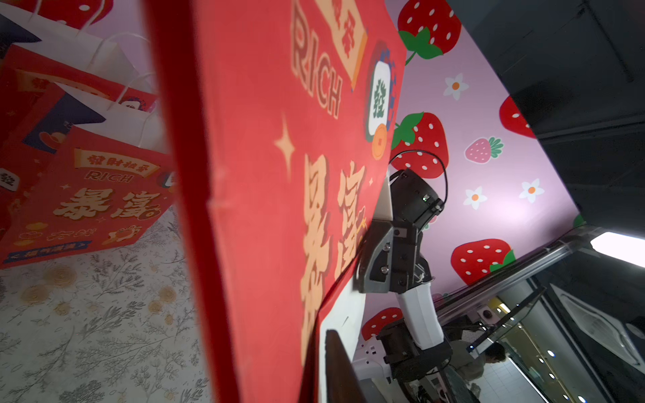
Is the bag @ (90, 155) farther from the left or right edge of the photo?
Right.
Suppose the image is cut in two down the middle and only the right piece is saved. Is the part of the red paper @ (101, 193) in the saved piece?
No.
